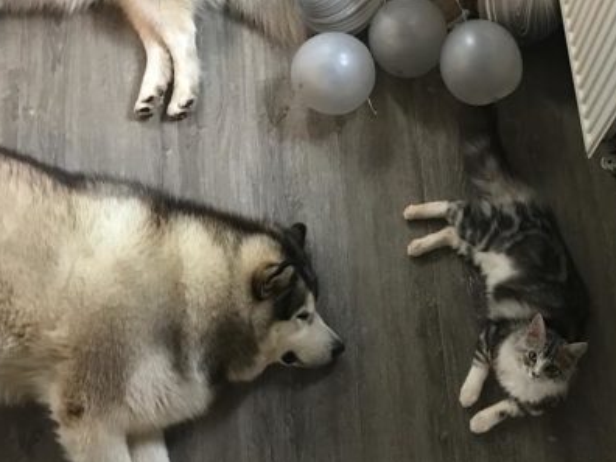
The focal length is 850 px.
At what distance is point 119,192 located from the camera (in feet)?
7.00

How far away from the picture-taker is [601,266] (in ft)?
7.36

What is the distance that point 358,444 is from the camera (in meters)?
2.15

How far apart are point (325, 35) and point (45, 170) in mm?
807

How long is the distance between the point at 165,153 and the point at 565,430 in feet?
4.33

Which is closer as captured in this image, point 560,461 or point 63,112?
point 560,461

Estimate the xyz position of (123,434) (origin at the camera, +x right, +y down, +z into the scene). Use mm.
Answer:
(-428, 475, 2047)

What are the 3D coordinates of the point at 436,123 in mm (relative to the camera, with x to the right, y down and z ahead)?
(367, -307, 2415)

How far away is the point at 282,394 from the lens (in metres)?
2.20

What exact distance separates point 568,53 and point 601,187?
1.26 feet

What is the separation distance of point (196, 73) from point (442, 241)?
87 centimetres

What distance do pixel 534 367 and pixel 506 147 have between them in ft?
2.18

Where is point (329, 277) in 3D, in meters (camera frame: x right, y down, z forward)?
(0.06, 0.12, 2.30)

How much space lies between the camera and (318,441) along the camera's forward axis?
216cm

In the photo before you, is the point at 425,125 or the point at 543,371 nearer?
the point at 543,371

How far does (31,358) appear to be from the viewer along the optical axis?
2042 millimetres

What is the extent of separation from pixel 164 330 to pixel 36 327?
0.94 ft

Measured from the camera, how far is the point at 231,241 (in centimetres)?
209

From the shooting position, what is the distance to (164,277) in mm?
2036

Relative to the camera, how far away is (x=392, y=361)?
7.27ft
